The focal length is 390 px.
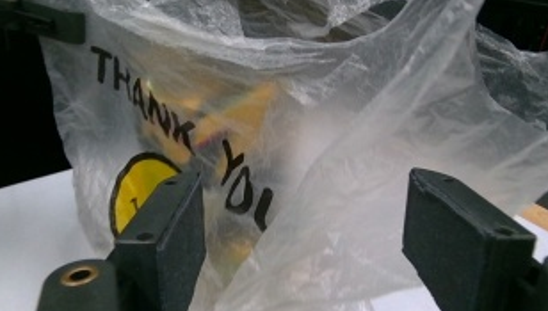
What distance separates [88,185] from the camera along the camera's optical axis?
0.329 metres

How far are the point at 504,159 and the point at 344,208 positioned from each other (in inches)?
2.47

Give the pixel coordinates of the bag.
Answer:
[324,118]

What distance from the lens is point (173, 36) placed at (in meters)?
0.214

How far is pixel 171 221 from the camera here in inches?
2.99

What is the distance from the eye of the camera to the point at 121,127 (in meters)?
0.289

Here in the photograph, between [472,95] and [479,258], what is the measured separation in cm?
8.5

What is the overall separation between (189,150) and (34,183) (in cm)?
31.9

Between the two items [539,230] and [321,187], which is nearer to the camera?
[321,187]

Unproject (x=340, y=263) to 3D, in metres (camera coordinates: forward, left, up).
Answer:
(0.167, -0.029, -0.047)

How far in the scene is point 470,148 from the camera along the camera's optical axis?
0.145m

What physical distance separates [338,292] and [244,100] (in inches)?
3.99

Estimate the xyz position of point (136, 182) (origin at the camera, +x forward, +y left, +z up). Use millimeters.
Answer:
(289, 103, -20)

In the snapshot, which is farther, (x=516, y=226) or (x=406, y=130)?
(x=406, y=130)

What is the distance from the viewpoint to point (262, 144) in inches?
7.40

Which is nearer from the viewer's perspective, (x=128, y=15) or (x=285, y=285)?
(x=285, y=285)

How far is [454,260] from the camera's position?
0.077m

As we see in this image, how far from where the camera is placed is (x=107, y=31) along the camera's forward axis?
0.836 feet
